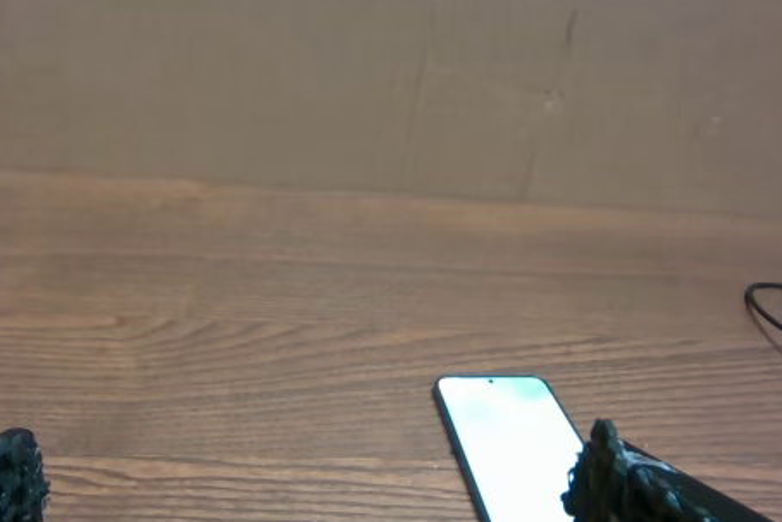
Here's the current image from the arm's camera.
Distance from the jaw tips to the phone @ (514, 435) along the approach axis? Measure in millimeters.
176 millimeters
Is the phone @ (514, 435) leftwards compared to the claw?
nope
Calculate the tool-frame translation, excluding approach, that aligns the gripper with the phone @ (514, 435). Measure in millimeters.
right: 114 millimeters, then down: 159 millimeters
